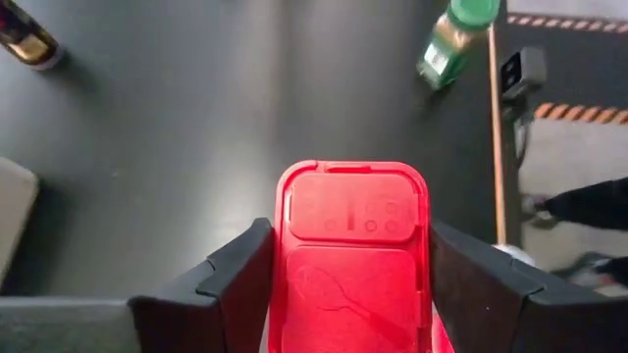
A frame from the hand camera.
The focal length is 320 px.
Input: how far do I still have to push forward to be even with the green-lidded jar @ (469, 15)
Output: The green-lidded jar @ (469, 15): 27.2cm.
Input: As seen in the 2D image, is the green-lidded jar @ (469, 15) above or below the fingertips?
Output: The green-lidded jar @ (469, 15) appears above the fingertips in the 2D image.
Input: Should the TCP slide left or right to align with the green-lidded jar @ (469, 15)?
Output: I'm going with right.
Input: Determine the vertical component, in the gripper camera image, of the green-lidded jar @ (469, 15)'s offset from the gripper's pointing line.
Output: Looks like 10.7cm up.
